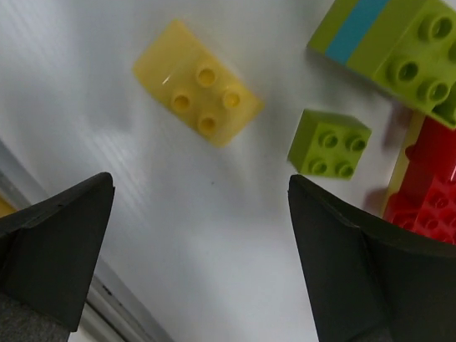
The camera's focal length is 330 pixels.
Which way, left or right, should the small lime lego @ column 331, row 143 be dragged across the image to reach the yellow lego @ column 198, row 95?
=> Left.
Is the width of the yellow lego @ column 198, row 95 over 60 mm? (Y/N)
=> N.
